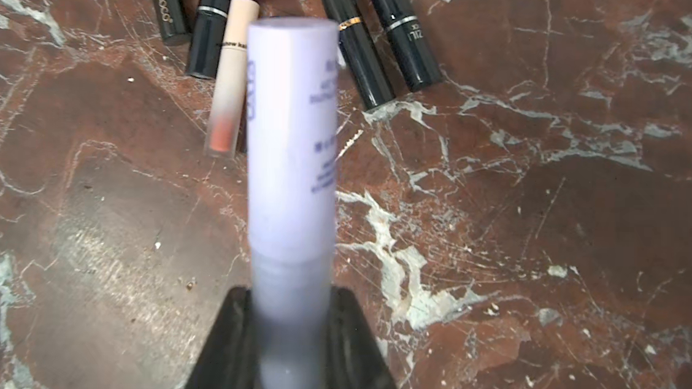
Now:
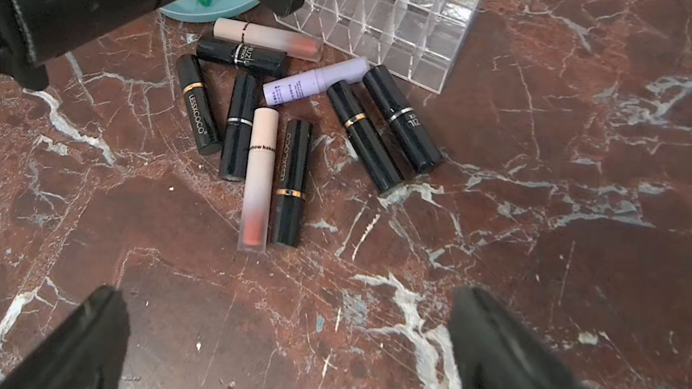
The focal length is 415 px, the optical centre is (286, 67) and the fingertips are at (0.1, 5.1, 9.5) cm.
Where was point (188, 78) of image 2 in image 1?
out of view
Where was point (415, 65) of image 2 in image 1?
out of view
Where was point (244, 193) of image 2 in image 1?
[214, 93]
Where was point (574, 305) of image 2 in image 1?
[550, 239]
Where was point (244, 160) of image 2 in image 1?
[215, 56]
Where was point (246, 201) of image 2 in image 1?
[215, 103]
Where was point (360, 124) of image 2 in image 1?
[353, 29]
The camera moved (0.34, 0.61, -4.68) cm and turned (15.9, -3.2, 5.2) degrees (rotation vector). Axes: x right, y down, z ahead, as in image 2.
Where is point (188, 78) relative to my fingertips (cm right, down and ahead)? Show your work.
Match in image 1: out of view, so can't triangulate
Depth by eye ≈ 33.1 cm
Right of the camera = (x - centre x) · depth / focal length = (188 - 286) · 33.1 / 415 = -7.8 cm
Down from the camera = (y - centre y) · depth / focal length = (78 - 67) · 33.1 / 415 = 0.9 cm
From the fingertips = (right, down, depth) - fingertips = (-7.8, 0.9, 33.1) - (0.1, 5.1, 9.5) = (-7.9, -4.2, 23.6) cm
Between the fingers? no
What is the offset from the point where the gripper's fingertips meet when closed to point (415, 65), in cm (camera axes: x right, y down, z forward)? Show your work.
Match in image 1: out of view, so can't triangulate
Depth by eye ≈ 31.3 cm
Right of the camera = (x - centre x) · depth / focal length = (415 - 286) · 31.3 / 415 = 9.7 cm
Down from the camera = (y - centre y) · depth / focal length = (65 - 67) · 31.3 / 415 = -0.2 cm
From the fingertips = (right, down, depth) - fingertips = (9.7, -0.2, 31.3) - (0.1, 5.1, 9.5) = (9.6, -5.3, 21.8) cm
Between the fingers? no
